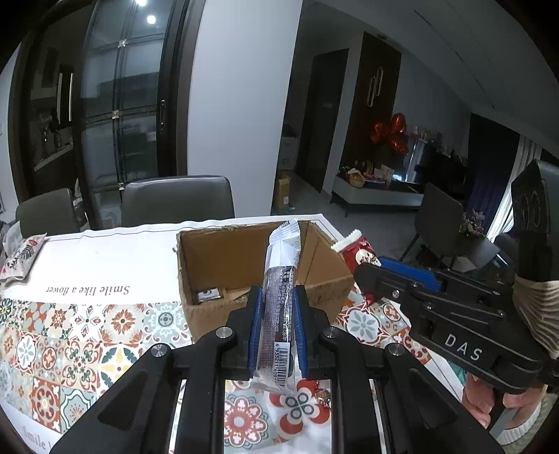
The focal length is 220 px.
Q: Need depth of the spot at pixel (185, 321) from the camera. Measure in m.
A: 0.341 meters.
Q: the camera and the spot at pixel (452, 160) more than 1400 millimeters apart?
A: Yep.
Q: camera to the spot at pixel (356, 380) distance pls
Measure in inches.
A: 2.1 inches.
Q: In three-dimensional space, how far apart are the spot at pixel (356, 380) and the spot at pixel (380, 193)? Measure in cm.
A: 268.2 centimeters.
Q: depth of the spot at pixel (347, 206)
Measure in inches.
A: 94.9 inches.
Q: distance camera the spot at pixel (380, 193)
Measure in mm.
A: 2366 millimeters.
